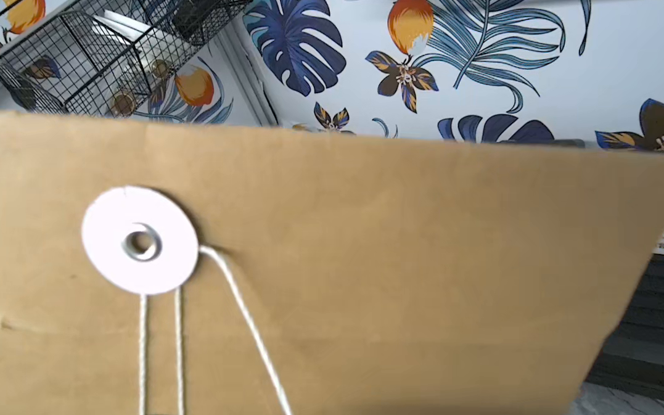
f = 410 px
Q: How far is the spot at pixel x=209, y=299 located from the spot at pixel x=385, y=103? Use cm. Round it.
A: 71 cm
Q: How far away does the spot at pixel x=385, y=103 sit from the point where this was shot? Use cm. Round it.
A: 77 cm
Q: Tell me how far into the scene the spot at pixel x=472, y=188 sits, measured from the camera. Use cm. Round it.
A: 9 cm
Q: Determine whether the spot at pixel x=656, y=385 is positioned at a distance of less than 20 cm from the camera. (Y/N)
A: N
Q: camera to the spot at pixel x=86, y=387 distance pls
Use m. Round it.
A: 0.10 m
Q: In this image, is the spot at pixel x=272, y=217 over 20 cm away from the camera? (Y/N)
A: N
